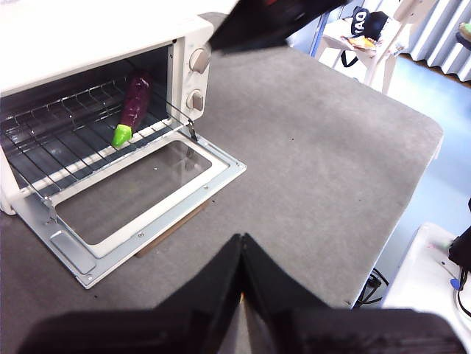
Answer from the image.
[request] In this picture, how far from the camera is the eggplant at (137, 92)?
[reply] About 20.5 inches.
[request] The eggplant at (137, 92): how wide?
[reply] It measures about 1.4 inches.
